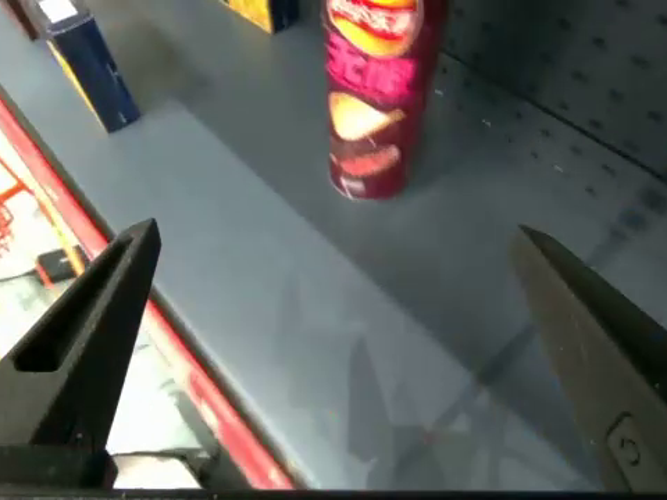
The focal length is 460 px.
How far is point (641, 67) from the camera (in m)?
0.268
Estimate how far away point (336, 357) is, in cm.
31.5
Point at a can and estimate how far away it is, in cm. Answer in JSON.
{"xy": [382, 32], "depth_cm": 24.2}
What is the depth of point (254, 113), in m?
0.433
